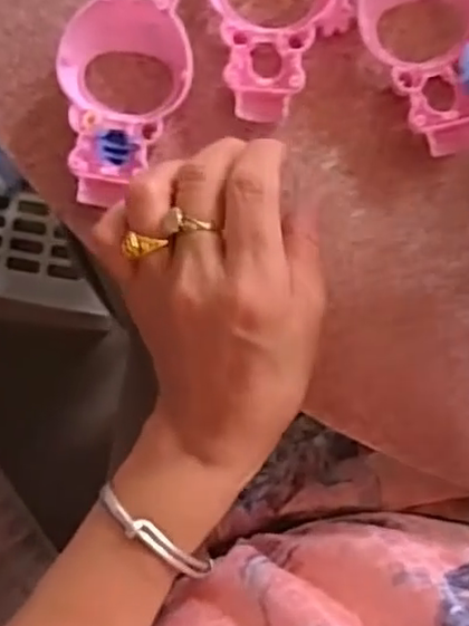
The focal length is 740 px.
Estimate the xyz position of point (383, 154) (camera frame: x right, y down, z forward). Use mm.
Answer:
(73, -77, 359)

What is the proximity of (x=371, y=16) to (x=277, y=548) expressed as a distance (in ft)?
0.814

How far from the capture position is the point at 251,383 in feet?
0.958

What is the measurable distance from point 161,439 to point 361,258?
0.427 ft

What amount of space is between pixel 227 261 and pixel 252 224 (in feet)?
0.056

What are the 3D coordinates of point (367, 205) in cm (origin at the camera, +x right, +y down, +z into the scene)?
(6.5, -5.2, 35.8)

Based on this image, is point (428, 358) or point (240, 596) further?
point (428, 358)

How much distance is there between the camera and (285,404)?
30.6cm

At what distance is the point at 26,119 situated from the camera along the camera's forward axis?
36.9 centimetres

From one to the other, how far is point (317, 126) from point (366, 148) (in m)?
0.026

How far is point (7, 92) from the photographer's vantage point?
1.209 ft

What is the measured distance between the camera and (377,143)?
0.359m

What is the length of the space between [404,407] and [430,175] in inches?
4.46

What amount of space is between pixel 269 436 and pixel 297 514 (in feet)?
0.292

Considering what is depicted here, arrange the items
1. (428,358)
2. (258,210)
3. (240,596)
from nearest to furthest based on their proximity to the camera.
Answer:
(258,210) < (240,596) < (428,358)

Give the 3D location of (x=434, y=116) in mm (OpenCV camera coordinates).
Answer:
(94, -91, 344)

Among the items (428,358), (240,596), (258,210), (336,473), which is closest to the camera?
(258,210)

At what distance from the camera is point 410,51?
35.9cm

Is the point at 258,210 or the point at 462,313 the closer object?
the point at 258,210

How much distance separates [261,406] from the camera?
30.0 centimetres

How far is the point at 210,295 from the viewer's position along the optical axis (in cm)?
27.6

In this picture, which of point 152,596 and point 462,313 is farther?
point 462,313

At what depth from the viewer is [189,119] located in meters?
0.366
